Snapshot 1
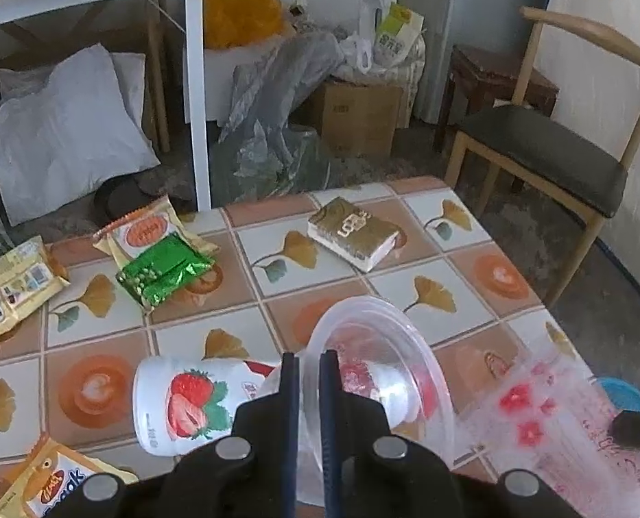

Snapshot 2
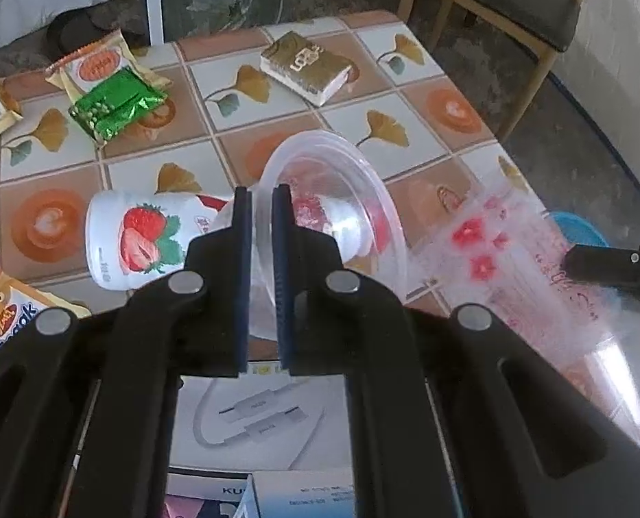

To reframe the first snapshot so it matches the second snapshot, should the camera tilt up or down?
down

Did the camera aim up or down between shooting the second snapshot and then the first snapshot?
up

